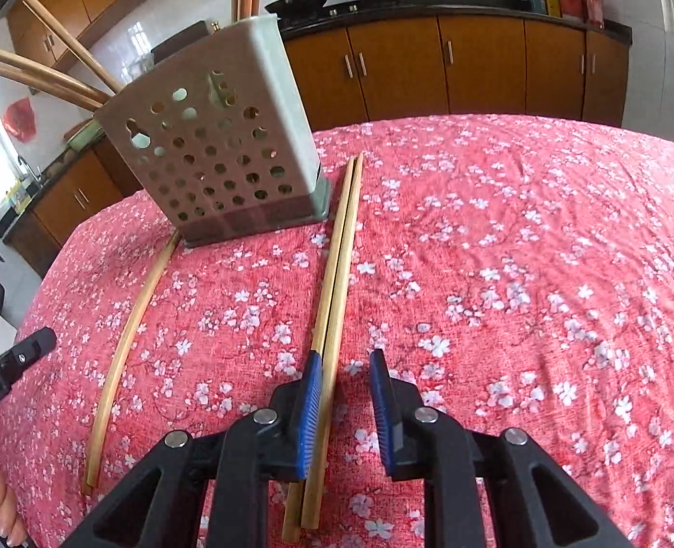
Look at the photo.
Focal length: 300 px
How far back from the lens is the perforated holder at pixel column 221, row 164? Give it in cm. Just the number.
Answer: 17.5
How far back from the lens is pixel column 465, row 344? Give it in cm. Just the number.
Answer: 12.5
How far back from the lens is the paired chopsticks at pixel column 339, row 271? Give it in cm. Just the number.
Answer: 16.9
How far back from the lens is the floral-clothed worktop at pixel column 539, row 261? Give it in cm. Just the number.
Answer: 14.1
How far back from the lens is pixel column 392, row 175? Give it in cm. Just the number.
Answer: 22.6
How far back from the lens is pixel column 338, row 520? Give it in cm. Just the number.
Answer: 8.8
